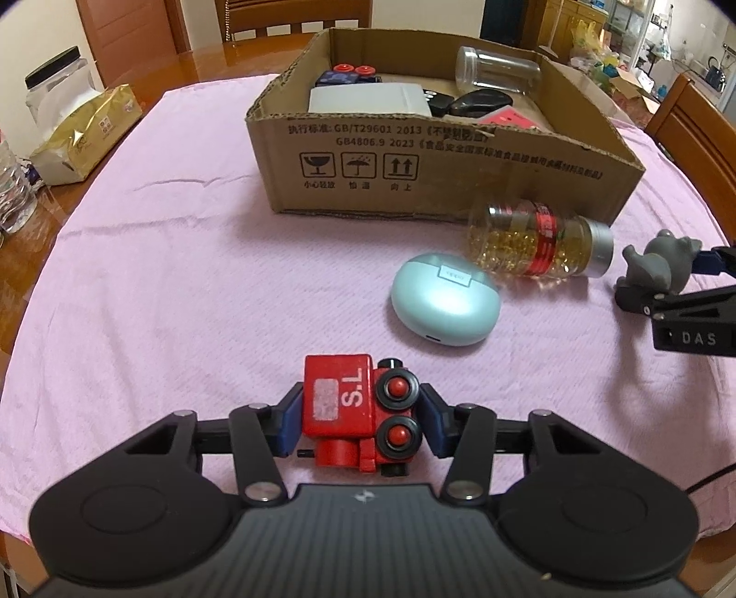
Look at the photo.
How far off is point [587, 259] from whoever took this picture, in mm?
Depth: 175 mm.
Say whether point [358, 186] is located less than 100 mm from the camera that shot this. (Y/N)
N
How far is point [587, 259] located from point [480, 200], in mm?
Straight line: 76 mm.
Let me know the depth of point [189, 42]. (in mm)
1434 mm.
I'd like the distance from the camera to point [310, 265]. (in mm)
Looks like 205 mm.
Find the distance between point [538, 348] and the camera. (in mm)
Around 179 mm.
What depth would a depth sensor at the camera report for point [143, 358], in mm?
Depth: 173 mm.
